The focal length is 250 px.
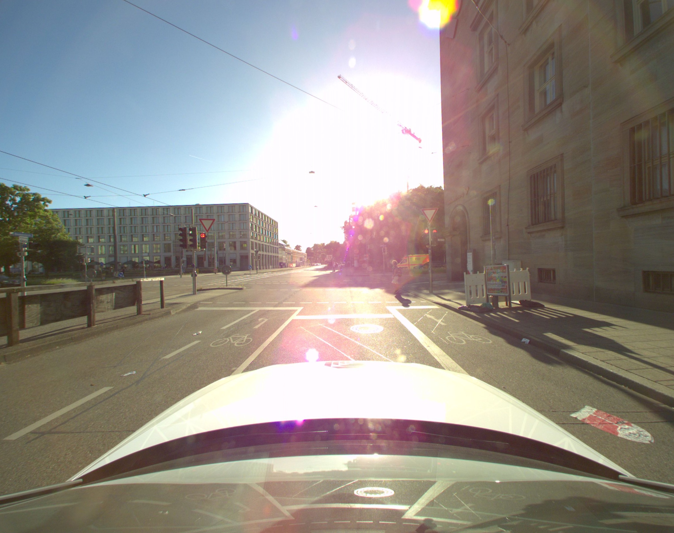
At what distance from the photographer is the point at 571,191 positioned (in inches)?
322

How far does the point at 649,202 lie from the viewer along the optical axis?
6008 millimetres

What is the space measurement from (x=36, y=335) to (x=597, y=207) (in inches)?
579

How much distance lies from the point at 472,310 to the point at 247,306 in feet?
25.5

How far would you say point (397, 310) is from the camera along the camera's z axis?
8.29 metres

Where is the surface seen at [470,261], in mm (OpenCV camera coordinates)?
(7236, -193, 14137)

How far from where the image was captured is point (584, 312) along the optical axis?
20.5 ft

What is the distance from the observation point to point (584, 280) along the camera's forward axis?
785 cm

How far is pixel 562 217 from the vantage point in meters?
8.52

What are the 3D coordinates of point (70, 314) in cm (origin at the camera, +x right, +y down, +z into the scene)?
(-613, 110, 570)

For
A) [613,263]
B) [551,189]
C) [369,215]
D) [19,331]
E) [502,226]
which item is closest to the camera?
[19,331]

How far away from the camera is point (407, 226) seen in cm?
4629

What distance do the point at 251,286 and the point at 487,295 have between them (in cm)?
1546

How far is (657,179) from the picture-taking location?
19.3 feet

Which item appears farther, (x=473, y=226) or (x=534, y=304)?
(x=473, y=226)

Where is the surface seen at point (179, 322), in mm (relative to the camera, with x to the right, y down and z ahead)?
(-4559, 1599, 7104)

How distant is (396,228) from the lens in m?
48.1

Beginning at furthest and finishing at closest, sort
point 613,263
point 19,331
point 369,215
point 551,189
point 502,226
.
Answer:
point 369,215 → point 502,226 → point 551,189 → point 613,263 → point 19,331

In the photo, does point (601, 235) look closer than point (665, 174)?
No

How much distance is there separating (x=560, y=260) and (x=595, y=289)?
57.1 inches

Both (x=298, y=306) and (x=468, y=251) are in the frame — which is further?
(x=468, y=251)

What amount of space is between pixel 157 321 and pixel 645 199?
43.1ft

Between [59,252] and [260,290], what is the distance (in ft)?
159
